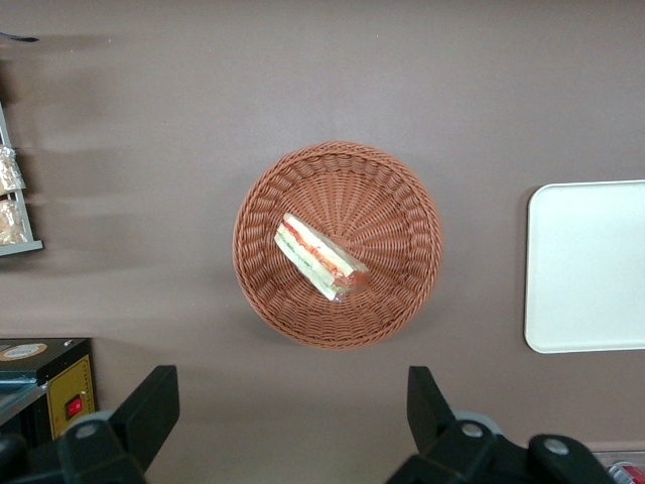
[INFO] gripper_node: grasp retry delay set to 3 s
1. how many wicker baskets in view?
There is one wicker basket.
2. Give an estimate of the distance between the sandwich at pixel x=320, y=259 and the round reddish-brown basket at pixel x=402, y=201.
15.9 cm
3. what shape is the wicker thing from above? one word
Round
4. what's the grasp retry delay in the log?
3 s
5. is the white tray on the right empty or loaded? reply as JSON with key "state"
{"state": "empty"}
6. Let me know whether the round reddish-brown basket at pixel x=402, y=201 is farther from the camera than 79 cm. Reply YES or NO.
NO
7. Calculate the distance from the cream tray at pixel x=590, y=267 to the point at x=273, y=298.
48.6 cm
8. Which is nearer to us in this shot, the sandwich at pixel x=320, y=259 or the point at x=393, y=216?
the sandwich at pixel x=320, y=259
